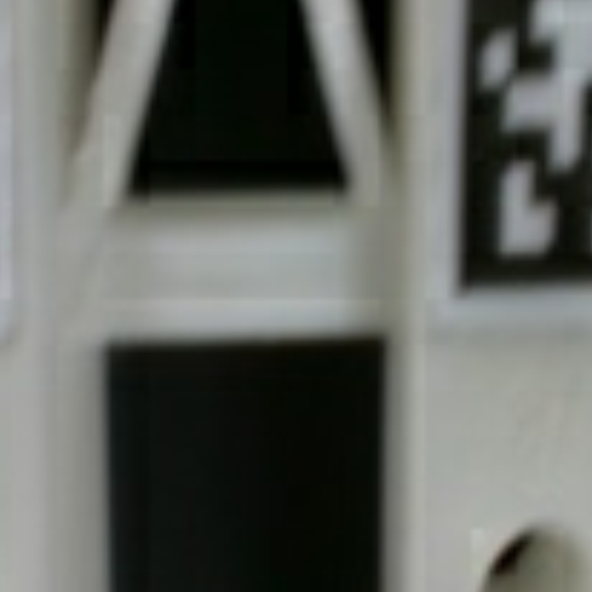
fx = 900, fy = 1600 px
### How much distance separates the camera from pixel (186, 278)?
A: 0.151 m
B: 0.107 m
B

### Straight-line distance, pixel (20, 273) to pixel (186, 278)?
0.019 m

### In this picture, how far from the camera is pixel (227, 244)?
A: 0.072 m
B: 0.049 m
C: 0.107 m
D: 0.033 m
C

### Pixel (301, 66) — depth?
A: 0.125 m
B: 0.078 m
A

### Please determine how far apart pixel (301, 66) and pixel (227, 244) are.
0.025 m

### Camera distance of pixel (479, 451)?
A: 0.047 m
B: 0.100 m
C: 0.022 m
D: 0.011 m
B

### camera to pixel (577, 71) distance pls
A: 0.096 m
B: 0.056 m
A

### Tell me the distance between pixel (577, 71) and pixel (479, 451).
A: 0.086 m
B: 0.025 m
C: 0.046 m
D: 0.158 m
B

